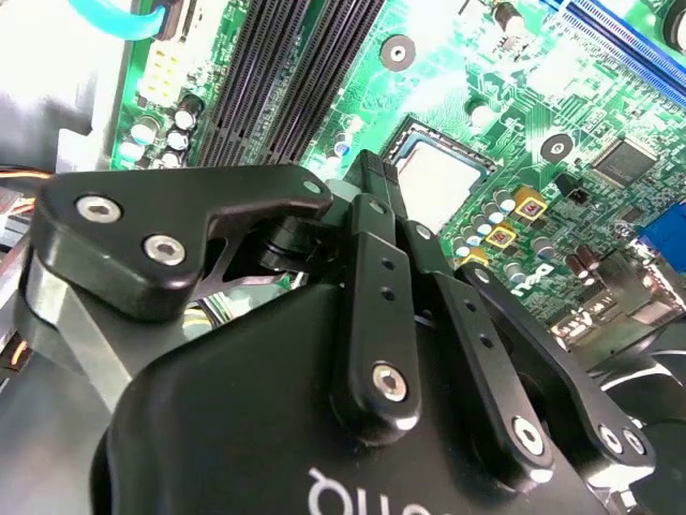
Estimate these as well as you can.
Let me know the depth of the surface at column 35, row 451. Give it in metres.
The depth is 0.220 m.

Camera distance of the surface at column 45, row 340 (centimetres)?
The camera is 8.0 cm from the surface at column 45, row 340.

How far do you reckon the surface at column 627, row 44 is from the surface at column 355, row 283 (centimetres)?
Roughly 12.4 cm.

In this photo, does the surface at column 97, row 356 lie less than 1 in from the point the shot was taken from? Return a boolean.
False

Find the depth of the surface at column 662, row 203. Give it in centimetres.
About 18.7 cm from the camera.

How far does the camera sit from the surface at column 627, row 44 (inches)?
Approximately 5.3 in.

